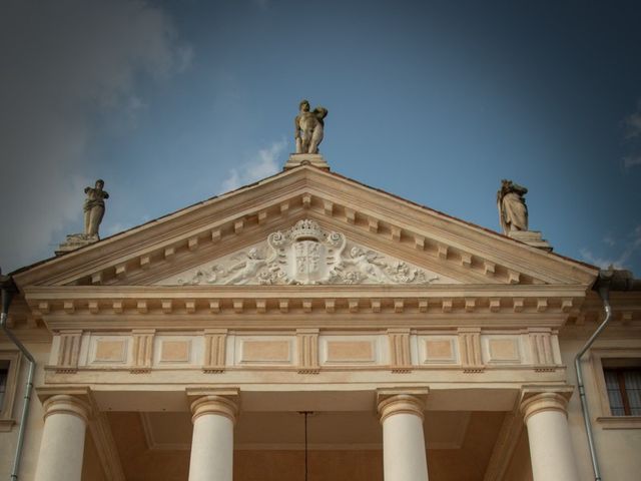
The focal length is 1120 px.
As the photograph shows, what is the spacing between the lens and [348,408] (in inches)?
906

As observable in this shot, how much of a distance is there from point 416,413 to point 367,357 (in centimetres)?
154

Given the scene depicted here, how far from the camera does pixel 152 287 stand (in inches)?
909

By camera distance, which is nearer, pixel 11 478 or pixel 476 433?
pixel 11 478

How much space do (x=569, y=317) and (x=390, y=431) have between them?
184 inches

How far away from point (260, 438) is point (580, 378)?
7744 mm

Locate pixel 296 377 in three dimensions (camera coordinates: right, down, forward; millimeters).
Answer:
(-474, 2752, 22609)

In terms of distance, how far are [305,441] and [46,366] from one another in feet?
22.5

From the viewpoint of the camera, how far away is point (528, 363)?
2284cm

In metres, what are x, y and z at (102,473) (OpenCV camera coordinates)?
(-4.79, 5.13, 24.72)

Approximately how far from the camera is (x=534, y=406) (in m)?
22.3

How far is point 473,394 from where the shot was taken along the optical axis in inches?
891

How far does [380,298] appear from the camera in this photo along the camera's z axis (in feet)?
75.7

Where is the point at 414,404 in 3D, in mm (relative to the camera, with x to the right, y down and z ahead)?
(1859, 3251, 22297)

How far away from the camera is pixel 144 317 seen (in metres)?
23.2

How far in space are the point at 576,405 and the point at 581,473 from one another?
147 centimetres

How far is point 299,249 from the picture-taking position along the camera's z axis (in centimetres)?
2400

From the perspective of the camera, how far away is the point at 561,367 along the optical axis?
22.7 meters

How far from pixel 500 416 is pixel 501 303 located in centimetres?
311
